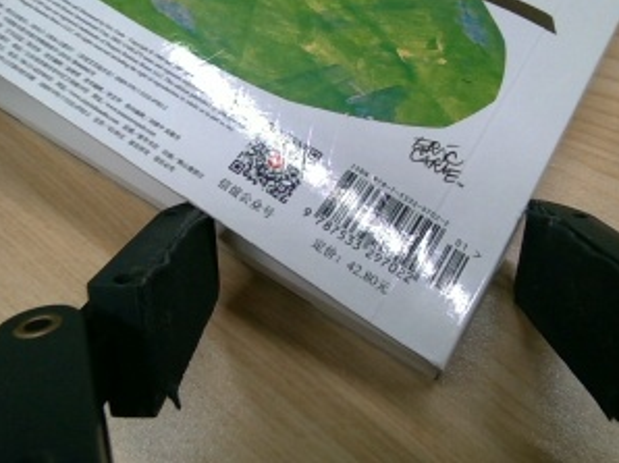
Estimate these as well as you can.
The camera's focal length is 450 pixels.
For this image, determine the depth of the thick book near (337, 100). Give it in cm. Approx. 10.4 centimetres.
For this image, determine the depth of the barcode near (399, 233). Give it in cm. Approx. 8.8 centimetres.
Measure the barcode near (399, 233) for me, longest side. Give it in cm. Approx. 2.9 centimetres.
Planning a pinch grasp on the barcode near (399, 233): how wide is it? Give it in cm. Approx. 1.2 centimetres.
